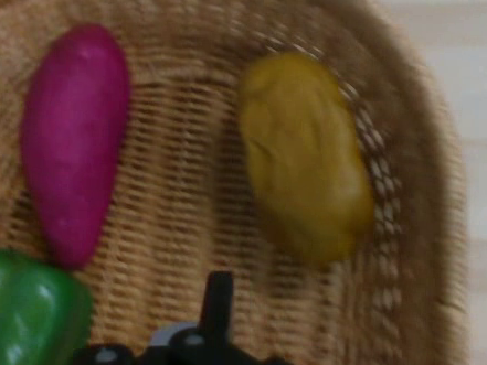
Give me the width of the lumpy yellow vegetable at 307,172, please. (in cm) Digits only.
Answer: 4.4
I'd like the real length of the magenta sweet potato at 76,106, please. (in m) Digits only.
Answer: 0.104
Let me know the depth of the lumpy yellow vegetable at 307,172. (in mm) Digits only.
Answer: 259
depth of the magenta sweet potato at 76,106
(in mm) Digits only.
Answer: 297
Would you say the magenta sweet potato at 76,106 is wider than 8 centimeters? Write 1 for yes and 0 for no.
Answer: 0
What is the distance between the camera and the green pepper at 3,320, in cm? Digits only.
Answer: 26.4
